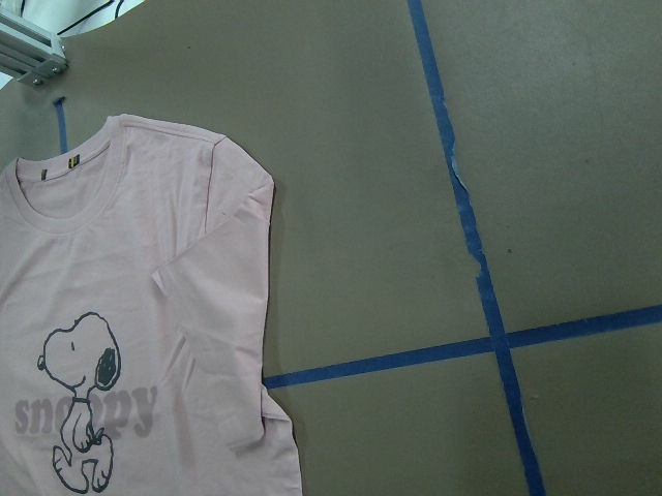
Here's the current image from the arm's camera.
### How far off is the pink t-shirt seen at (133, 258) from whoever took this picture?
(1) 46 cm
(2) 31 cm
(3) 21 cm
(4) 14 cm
(1)

